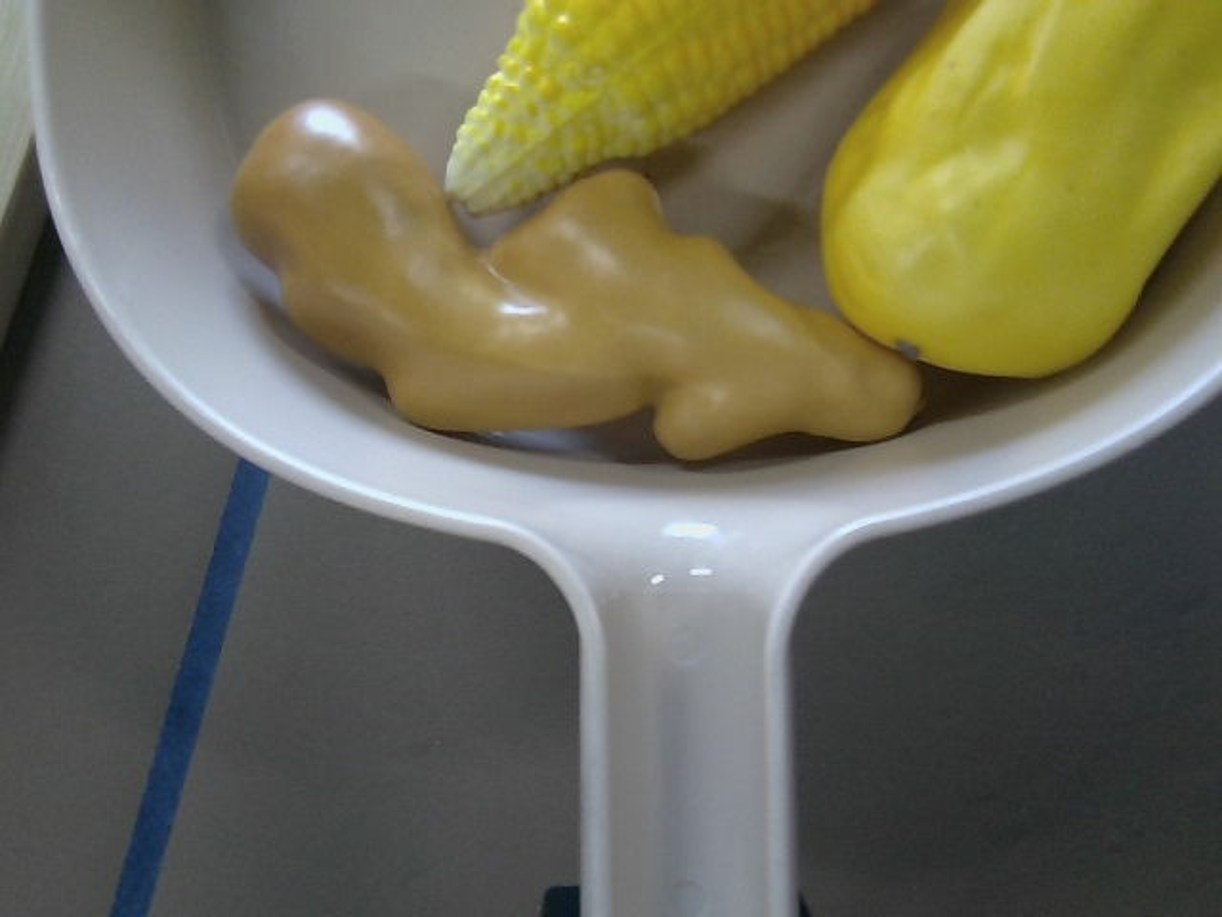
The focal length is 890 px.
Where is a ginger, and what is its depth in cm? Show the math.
Position in the image: (596, 316)
Edge pixels: (239, 230), (918, 393)
Size in pixels = √((918 - 239)² + (393 - 230)²) = 698 px
Actual size ≈ 12.5 cm
Distance = focal length × actual size / size in pixels = 890 × 12.5 / 698 = 15.9 cm
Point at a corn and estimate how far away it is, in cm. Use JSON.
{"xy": [600, 81], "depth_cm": 15.6}
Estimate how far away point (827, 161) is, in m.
0.182
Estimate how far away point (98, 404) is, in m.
0.258
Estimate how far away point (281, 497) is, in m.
0.257
